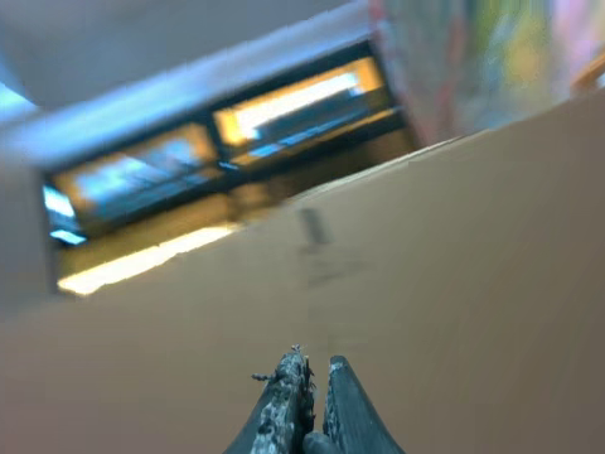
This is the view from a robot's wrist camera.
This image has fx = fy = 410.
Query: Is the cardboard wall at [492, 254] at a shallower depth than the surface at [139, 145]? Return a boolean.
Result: true
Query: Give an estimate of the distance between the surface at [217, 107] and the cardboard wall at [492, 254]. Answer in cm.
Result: 262.1
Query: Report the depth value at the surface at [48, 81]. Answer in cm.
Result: 272.6
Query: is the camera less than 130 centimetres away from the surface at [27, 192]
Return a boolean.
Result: false
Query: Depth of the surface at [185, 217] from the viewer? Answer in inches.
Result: 114.4
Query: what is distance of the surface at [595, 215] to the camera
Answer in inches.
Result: 22.6
